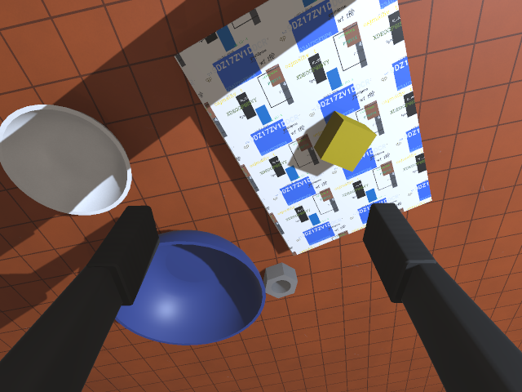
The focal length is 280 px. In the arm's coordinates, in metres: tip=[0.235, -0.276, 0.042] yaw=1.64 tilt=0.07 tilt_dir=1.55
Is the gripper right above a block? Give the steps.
Block: at (343, 141)
Spot straight below the gripper: (247, 111)
Gap right in the image ≈ 0.064 m
Gap up in the image ≈ -0.016 m
Image right, in the arm's axes = (cos(yaw), sin(yaw)) = (cos(1.64), sin(1.64)) = (-0.069, 0.998)
Image up, in the arm's axes = (-sin(yaw), cos(yaw)) = (-0.998, -0.069)
Move = gap right × image right + gap up × image up = 0.064 × (-0.069, 0.998) + (-0.016) × (-0.998, -0.069) = (0.012, 0.065) m
Target = tip + move = (0.235, -0.276) + (0.012, 0.065) = (0.247, -0.211) m
Distance to move = √(0.012² + 0.065²) = 0.066 m
Lined up (within 0.02 m)? 0.066 ≥ 0.02, so no
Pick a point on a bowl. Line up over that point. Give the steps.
Bowl: at (64, 159)
Spot straight below the gripper: (247, 111)
Gap right in the image ≈ -0.140 m
Gap up in the image ≈ -0.036 m
Image right, in the arm's axes = (cos(yaw), sin(yaw)) = (cos(1.64), sin(1.64)) = (-0.069, 0.998)
Image up, in the arm's axes = (-sin(yaw), cos(yaw)) = (-0.998, -0.069)
Move = gap right × image right + gap up × image up = -0.140 × (-0.069, 0.998) + (-0.036) × (-0.998, -0.069) = (0.046, -0.137) m
Target = tip + move = (0.235, -0.276) + (0.046, -0.137) = (0.281, -0.413) m
Distance to move = √(0.046² + (-0.137)²) = 0.145 m
Lined up before the move (within 0.02 m)? 0.145 ≥ 0.02, so no
